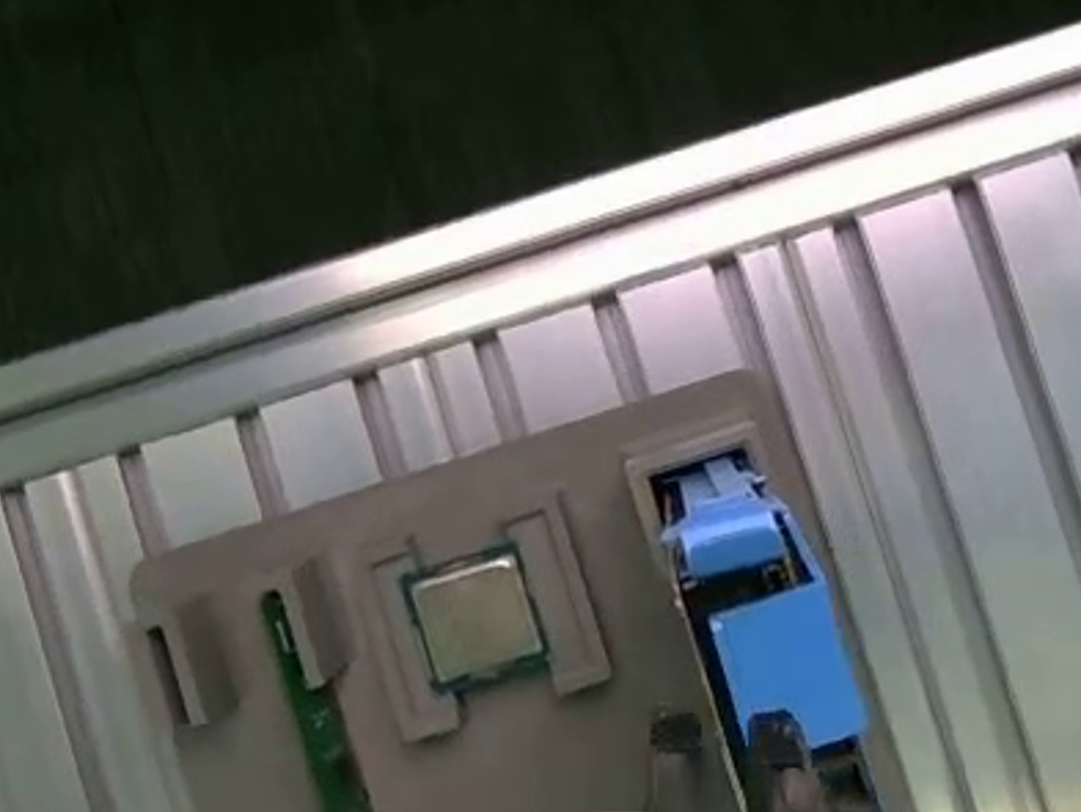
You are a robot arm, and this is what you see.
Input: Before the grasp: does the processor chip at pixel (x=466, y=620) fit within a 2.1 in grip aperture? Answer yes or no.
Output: yes
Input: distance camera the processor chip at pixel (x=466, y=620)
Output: 31.7 cm
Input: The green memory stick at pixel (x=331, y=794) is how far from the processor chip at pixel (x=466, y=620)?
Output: 6.0 cm
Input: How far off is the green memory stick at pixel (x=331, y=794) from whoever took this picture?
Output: 30.7 cm
